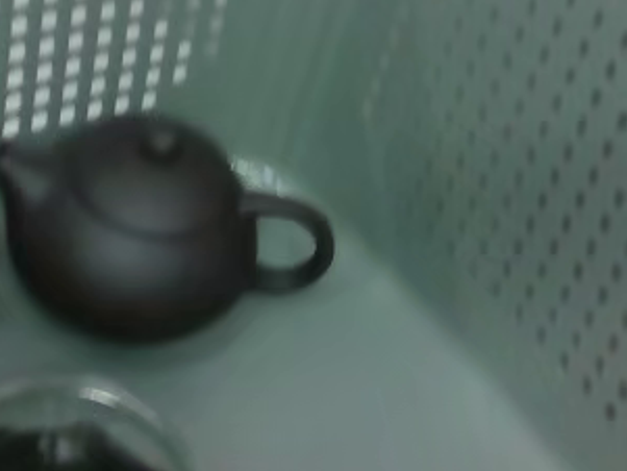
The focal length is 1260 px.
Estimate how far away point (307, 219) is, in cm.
41.5
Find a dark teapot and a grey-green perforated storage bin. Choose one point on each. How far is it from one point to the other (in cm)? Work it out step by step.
Dark teapot: pixel (132, 217), depth ~ 37.0 cm
Grey-green perforated storage bin: pixel (473, 5), depth ~ 37.0 cm
Offset across the image ~ 11.8 cm
Depth offset = 37.0 - 37.0 = 0.0 cm
Distance = sqrt(offset across the image**2 + depth offset**2) = sqrt(11.8**2 + 0.0**2) = 11.8 cm
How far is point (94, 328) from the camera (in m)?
0.378
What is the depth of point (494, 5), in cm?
36.3
